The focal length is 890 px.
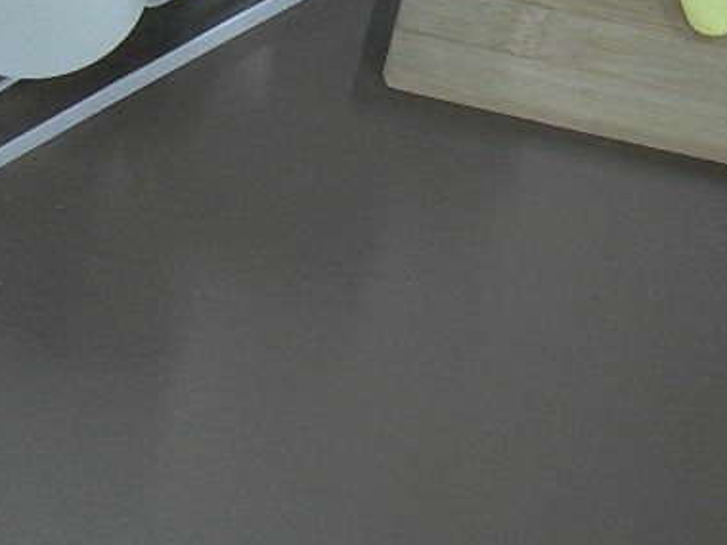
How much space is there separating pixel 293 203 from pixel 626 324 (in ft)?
0.49

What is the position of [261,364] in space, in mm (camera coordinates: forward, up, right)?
(380, -39, -43)

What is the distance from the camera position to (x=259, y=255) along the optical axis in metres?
0.38

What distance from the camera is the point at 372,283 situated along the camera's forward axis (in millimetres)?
377

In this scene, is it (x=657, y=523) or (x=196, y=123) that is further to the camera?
(x=196, y=123)

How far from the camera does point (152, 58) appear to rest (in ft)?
1.30

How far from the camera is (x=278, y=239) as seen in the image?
15.11 inches

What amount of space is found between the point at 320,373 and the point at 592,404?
11.3 centimetres

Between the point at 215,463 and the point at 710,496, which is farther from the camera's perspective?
the point at 215,463

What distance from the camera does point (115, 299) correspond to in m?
0.39

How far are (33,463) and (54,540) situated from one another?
1.34 inches

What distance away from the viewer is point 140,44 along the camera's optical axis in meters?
0.40

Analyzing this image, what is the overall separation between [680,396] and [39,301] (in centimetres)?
27.6

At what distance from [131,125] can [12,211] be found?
65mm

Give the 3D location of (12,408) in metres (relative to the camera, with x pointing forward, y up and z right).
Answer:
(0.391, -0.059, -0.153)

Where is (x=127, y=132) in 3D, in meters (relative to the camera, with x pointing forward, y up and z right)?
(0.396, 0.061, -0.104)

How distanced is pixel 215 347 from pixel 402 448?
9.1 cm

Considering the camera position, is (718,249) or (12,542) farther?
(12,542)

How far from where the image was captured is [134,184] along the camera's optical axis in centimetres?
39.4

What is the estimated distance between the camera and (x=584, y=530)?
1.174 feet

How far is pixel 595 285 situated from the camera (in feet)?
1.20
